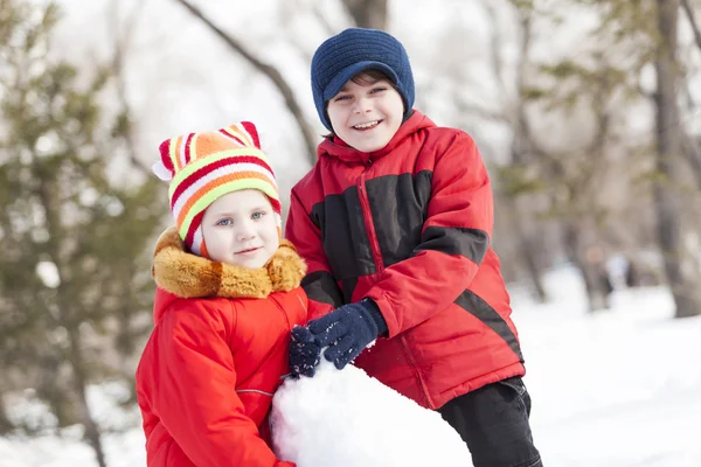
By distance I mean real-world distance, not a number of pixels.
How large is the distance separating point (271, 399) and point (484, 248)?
0.79 m

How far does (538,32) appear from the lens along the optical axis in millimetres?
15922

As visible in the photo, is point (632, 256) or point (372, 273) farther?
point (632, 256)

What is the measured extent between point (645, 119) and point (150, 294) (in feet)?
52.2

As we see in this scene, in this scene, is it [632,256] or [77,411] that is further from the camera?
[632,256]

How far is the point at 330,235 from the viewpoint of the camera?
2.31 m

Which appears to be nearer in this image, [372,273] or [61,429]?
[372,273]

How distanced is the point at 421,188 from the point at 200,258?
2.43ft

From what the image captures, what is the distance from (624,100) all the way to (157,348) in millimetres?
8829

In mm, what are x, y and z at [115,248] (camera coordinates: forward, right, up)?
(7520, -2545, -158)

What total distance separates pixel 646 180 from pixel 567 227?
6328 millimetres

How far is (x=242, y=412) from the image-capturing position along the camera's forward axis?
6.14ft

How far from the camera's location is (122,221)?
7.67 meters

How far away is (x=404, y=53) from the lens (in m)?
2.31

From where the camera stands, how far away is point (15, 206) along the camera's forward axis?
727cm

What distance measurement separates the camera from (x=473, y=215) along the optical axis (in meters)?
2.15

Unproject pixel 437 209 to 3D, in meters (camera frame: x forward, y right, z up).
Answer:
(2.17, 0.27, 0.07)

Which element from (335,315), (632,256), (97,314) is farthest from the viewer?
(632,256)

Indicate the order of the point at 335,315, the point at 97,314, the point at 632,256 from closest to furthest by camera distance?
the point at 335,315 → the point at 97,314 → the point at 632,256

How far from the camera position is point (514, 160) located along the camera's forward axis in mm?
15797

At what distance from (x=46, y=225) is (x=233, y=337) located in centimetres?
619

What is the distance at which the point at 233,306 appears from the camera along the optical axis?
191cm

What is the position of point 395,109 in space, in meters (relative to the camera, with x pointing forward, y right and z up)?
(2.26, 0.15, 0.40)
